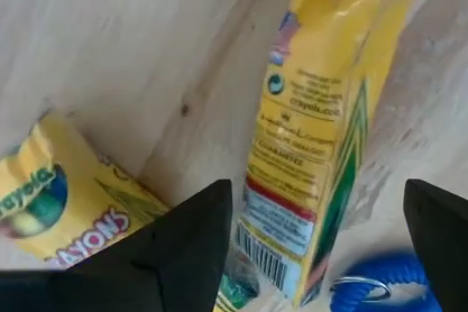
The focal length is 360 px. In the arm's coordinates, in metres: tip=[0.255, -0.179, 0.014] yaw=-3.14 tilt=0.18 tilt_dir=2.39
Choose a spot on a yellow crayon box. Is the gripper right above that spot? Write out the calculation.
Yellow crayon box: at (314, 136)
Going straight down, the gripper lands at: (317, 191)
Offset right in the image: about -0.002 m
Offset up in the image: about 0.023 m
Image right, in the arm's axes = (cos(yaw), sin(yaw)) = (cos(-3.14), sin(-3.14)) = (-1.000, -0.002)
Image up, in the arm's axes = (-sin(yaw), cos(yaw)) = (0.002, -1.000)
Move = offset right * image right + offset up * image up = -0.002 * (-1.000, -0.002) + 0.023 * (0.002, -1.000) = (0.002, -0.023) m
Goal = tip + move = (0.255, -0.179) + (0.002, -0.023) = (0.257, -0.202) m
Length of the move = sqrt(0.002^2 + (-0.023)^2) = 0.023 m
Lined up (within 0.02 m)? 0.023 >= 0.02, so no
